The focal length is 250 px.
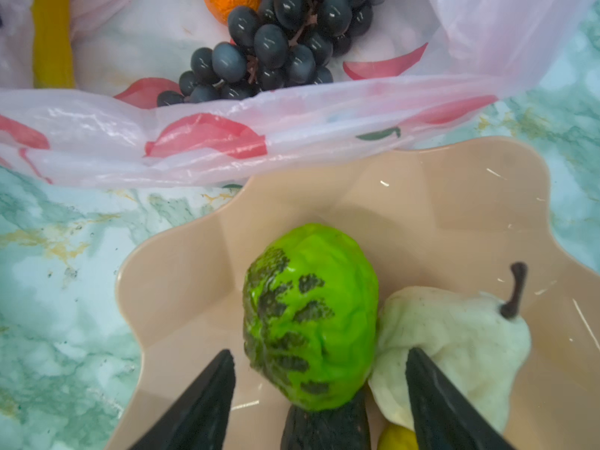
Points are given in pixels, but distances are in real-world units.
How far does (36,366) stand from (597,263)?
39.4cm

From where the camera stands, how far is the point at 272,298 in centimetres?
9.8

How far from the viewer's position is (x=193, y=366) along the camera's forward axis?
13.5 cm

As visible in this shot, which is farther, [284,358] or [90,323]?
[90,323]

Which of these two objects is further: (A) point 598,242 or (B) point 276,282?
(A) point 598,242

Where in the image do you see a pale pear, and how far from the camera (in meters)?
[456, 338], 0.096 meters

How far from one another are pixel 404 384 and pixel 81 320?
0.686ft

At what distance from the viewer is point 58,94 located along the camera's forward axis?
10.3 cm

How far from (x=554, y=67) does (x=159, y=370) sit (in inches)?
12.27

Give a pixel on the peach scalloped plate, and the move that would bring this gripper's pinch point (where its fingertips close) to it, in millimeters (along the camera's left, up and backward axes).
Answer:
(445, 203), offset (-74, 60, -38)

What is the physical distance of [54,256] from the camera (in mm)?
186

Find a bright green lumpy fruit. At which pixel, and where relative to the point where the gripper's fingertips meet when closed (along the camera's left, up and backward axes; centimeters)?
(312, 312), offset (0.1, 1.9, 0.4)

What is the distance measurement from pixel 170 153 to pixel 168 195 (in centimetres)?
8.9

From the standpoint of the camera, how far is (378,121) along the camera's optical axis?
0.305ft

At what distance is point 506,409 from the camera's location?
97mm

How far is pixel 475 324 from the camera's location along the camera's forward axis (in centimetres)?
9.3

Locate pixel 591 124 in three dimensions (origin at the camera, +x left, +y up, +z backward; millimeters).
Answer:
(-212, 68, -170)

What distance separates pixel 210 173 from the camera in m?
0.11

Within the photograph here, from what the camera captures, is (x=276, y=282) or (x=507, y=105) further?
(x=507, y=105)

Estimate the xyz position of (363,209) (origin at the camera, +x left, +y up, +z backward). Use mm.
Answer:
(-37, 8, -145)
